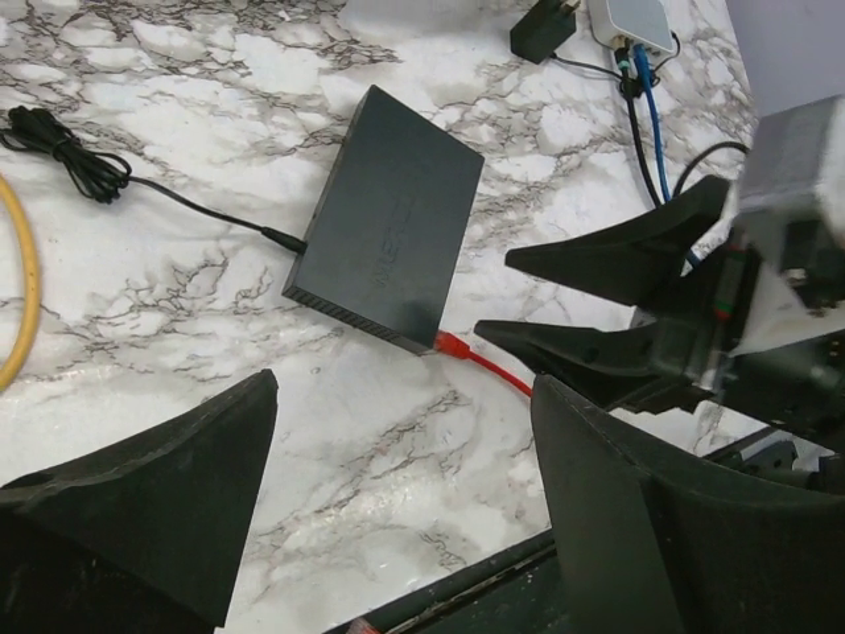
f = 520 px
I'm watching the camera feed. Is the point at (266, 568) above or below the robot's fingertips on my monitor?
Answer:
below
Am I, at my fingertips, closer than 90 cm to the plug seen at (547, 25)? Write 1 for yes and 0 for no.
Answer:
1
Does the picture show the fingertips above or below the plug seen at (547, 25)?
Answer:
below
